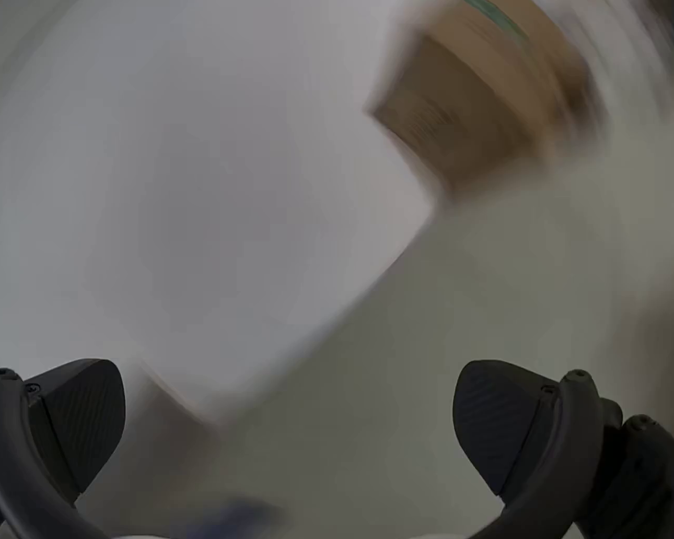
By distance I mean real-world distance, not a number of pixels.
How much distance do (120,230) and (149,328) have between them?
0.454 meters

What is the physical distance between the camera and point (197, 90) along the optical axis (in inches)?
40.24

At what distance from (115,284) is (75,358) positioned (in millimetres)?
510

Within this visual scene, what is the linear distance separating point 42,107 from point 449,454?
81.13 inches

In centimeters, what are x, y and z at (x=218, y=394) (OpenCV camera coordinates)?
(-47.6, 54.7, 113.1)

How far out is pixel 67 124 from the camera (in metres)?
0.903

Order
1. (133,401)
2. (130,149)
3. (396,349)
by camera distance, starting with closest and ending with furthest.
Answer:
(396,349) < (133,401) < (130,149)

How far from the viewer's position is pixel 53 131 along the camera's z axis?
88.9 cm

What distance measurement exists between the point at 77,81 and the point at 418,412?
1.892m

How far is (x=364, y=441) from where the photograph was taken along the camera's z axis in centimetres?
46.9

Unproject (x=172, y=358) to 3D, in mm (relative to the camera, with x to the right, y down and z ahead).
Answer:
(-711, 421, 1159)

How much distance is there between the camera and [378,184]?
48.04 inches

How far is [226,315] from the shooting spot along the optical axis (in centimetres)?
118.0

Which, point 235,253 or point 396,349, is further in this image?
point 235,253

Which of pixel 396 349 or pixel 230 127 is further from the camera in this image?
pixel 230 127

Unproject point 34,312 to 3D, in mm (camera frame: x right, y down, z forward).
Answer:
(-1528, 306, 981)

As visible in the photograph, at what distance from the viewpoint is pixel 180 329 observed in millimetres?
1150

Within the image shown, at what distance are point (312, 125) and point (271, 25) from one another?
1.844 ft

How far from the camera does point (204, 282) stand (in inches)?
45.01

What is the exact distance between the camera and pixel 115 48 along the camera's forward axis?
89.4cm

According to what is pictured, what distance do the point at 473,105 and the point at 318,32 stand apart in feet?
2.856

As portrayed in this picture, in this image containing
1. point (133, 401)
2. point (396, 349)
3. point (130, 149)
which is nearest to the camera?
point (396, 349)

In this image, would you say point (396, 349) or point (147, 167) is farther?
point (147, 167)
